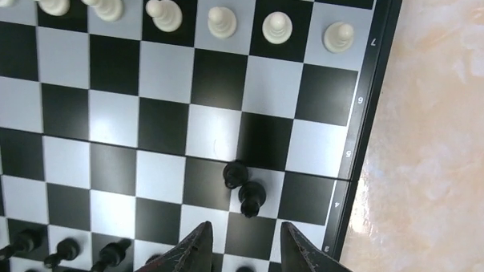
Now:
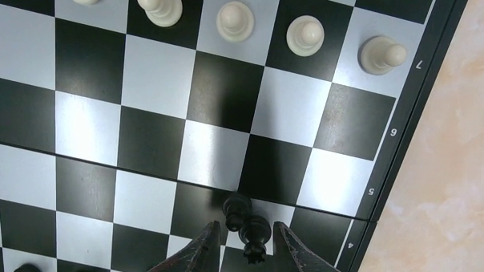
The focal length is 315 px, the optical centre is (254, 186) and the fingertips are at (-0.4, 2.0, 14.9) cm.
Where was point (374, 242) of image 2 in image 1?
[361, 205]
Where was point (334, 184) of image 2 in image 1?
[316, 149]
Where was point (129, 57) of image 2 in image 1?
[144, 58]
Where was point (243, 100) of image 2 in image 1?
[233, 84]
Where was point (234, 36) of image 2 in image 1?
[222, 33]
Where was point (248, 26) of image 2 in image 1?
[232, 24]
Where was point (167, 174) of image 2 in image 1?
[177, 151]
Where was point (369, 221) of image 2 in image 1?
[350, 181]
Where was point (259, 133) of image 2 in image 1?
[249, 110]
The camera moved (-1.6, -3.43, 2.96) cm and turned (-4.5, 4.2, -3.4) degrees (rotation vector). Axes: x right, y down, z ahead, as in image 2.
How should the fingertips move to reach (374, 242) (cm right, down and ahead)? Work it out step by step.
In image 1: (361, 205)
Lens distortion: small
With the camera's turn undone = (361, 205) rotated by (4.5, -4.2, 3.4) degrees = (335, 186)
Disparity in y = 186 − 242 = -56 px
Pixels from centre = 186 − 186 = 0 px
Depth = (focal length × move down − pixels from centre × move ahead) / disparity = (315 × (-3.43) − 0 × 2.96) / (-56) = (-1080.45 − 0) / (-56) = -1080.45 / (-56) = 19.3 cm
Right of the camera = (x − centre x) × depth / focal length = (374 − 254) × 19.3 / 315 = 7.4 cm
Down from the camera = (y − centre y) × depth / focal length = (242 − 186) × 19.3 / 315 = 3.4 cm
From the fingertips = (right, down, depth) − fingertips = (7.4, 3.4, 19.3) − (-0.4, 2.0, 14.9) = (7.8, 1.4, 4.4) cm
If I closed now, would that point be between the fingertips? no
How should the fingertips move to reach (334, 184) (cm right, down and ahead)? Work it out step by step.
In image 1: (316, 149)
Lens distortion: small
With the camera's turn undone = (316, 149) rotated by (4.5, -4.2, 3.4) degrees = (296, 127)
Disparity in y = 127 − 184 = -57 px
Pixels from centre = 127 − 186 = -59 px
Depth = (focal length × move down − pixels from centre × move ahead) / disparity = (315 × (-3.43) − (-59) × 2.96) / (-57) = (-1080.45 − (-174.64)) / (-57) = -905.81 / (-57) = 15.9 cm
Right of the camera = (x − centre x) × depth / focal length = (334 − 254) × 15.9 / 315 = 4.0 cm
Down from the camera = (y − centre y) × depth / focal length = (184 − 186) × 15.9 / 315 = -0.1 cm
From the fingertips = (right, down, depth) − fingertips = (4.0, -0.1, 15.9) − (-0.4, 2.0, 14.9) = (4.4, -2.1, 1.0) cm
If I closed now, would that point be between the fingertips? no
